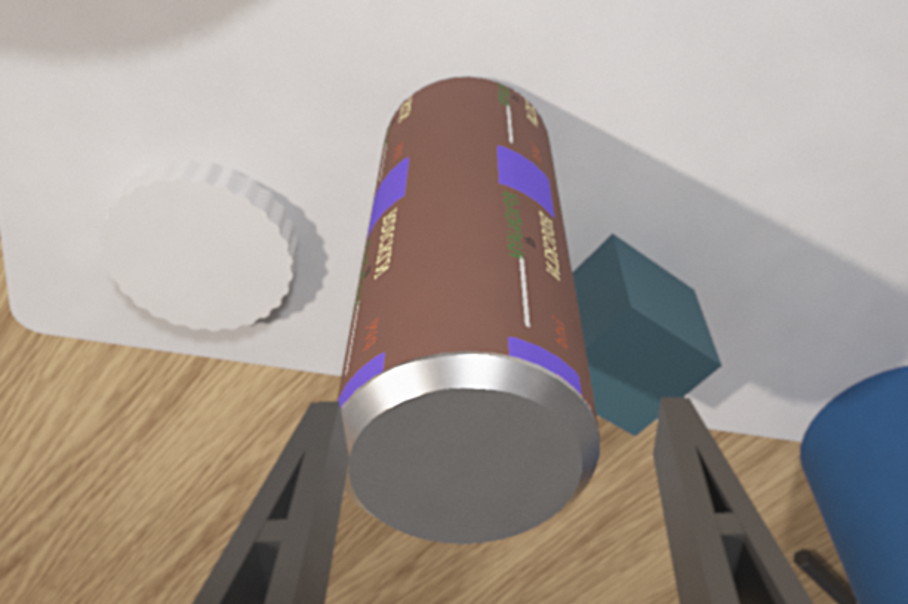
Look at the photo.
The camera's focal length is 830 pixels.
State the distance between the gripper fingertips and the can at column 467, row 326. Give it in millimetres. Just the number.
45
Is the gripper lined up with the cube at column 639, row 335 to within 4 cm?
no
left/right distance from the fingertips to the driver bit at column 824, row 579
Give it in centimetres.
right 15.4
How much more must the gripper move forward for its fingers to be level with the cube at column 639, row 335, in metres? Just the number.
0.122
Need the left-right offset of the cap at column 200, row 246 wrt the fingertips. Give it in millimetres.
left 99
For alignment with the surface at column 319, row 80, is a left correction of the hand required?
yes
